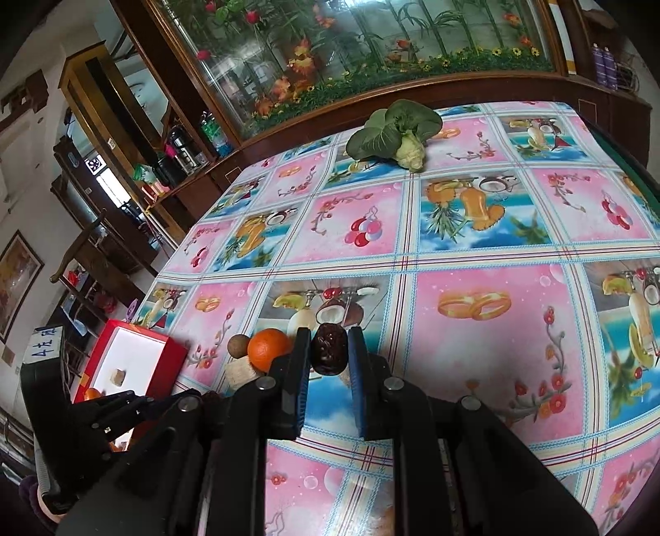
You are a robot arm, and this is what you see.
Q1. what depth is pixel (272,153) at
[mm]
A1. Approximately 1279mm.

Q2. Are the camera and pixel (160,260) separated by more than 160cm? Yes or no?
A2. Yes.

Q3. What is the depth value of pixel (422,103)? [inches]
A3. Approximately 34.4in.

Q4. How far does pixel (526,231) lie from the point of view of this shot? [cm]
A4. Approximately 16.7cm.

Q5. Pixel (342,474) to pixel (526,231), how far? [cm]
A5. Approximately 23.1cm.

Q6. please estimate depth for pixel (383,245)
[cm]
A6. Approximately 22.9cm.

